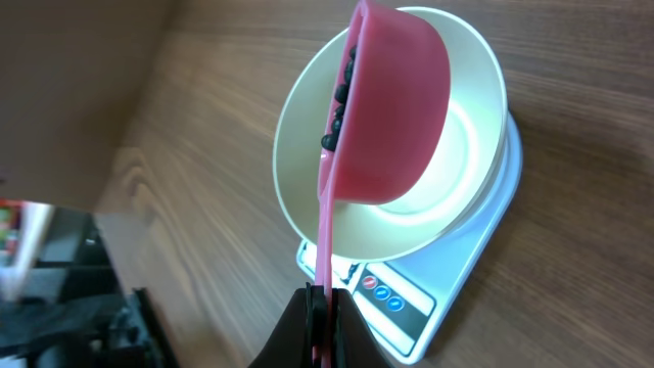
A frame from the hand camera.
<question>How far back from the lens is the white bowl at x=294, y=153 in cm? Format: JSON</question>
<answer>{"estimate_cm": 27.2}</answer>
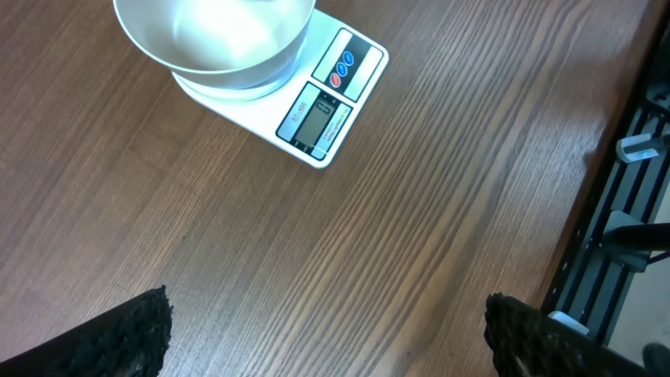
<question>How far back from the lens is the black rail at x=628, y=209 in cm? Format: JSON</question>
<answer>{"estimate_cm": 34.8}</answer>
